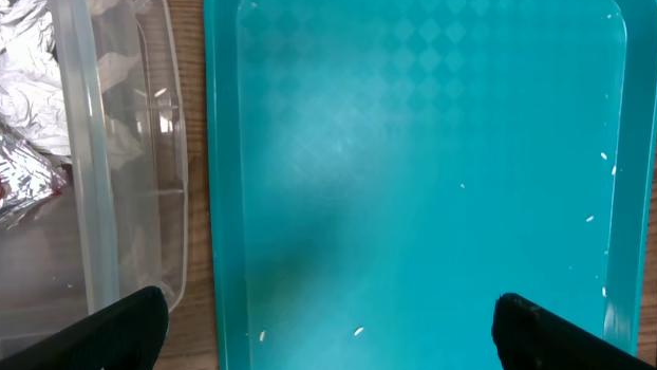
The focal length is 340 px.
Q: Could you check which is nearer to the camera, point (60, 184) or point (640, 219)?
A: Point (60, 184).
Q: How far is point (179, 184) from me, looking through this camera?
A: 194 mm.
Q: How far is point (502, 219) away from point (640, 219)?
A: 107 mm.
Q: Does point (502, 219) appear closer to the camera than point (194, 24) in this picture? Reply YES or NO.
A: NO.
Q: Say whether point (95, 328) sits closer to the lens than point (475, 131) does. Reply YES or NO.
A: YES.
